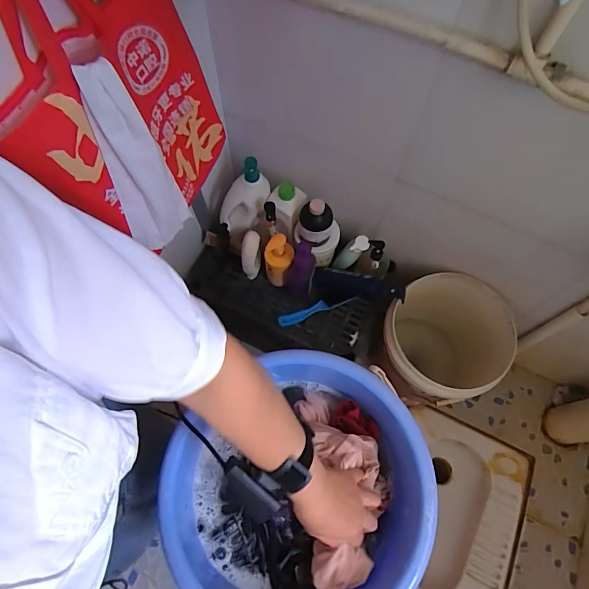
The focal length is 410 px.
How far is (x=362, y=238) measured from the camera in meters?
0.977

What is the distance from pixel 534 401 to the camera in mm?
1227

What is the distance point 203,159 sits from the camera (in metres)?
0.824

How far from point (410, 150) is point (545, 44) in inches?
13.04

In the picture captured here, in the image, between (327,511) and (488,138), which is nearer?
(327,511)

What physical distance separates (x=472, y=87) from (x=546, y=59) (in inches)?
4.62

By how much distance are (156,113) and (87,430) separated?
57.6 centimetres

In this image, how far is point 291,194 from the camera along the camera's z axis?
96.4 centimetres

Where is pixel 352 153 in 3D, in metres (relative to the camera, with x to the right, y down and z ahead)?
(0.130, -0.313, 0.898)

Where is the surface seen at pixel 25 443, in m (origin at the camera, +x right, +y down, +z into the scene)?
(-0.134, 0.075, 0.204)

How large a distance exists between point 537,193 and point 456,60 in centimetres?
35.6

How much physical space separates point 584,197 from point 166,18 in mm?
781

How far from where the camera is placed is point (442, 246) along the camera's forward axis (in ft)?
3.403

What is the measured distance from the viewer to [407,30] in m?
0.602

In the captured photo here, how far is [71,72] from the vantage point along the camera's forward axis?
49.1 centimetres

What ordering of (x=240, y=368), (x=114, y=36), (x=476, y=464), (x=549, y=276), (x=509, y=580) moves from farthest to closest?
1. (x=476, y=464)
2. (x=509, y=580)
3. (x=549, y=276)
4. (x=114, y=36)
5. (x=240, y=368)

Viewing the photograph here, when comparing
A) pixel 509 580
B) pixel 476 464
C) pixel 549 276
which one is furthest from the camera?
pixel 476 464

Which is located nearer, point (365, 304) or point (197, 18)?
point (197, 18)

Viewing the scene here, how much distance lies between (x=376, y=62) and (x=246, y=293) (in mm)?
680

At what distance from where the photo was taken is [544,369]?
124.3cm

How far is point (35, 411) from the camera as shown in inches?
8.12

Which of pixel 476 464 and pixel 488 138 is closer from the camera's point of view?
pixel 488 138

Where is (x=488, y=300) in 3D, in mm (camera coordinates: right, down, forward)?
(506, 15, 1057)
